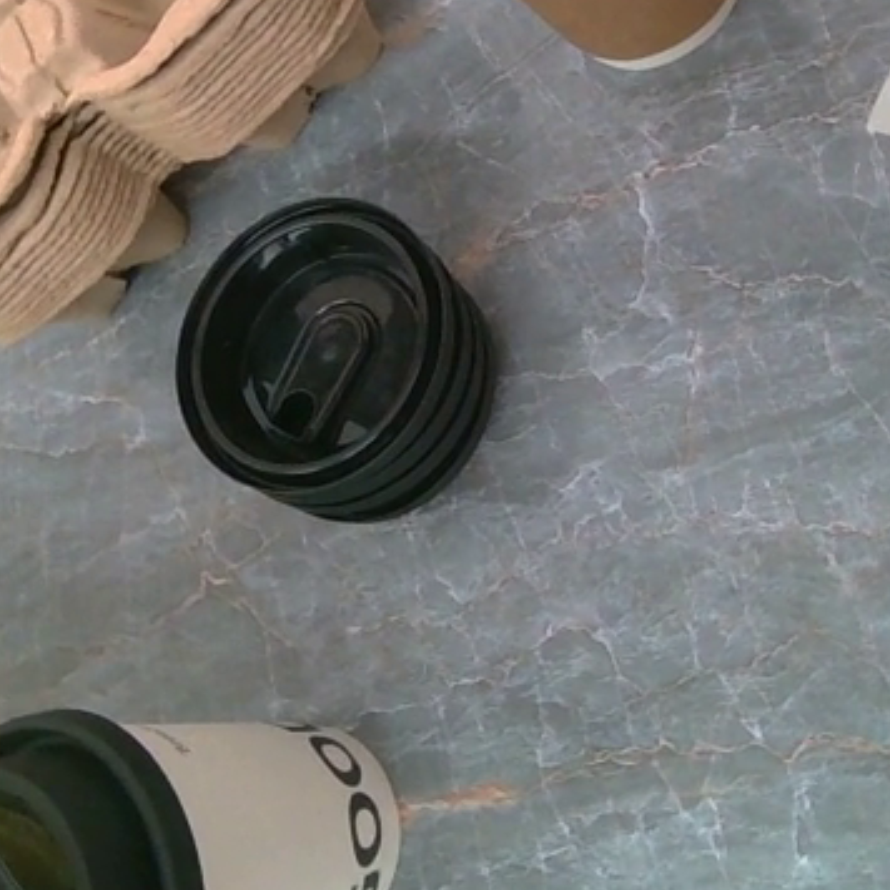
Gripper's trailing side when heading for the top round black plastic lid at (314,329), camera view: right or left? right
Fill the blank with right or left so the sentence is incorrect for the camera view: 'The gripper is not to the ___ of the top round black plastic lid.' right
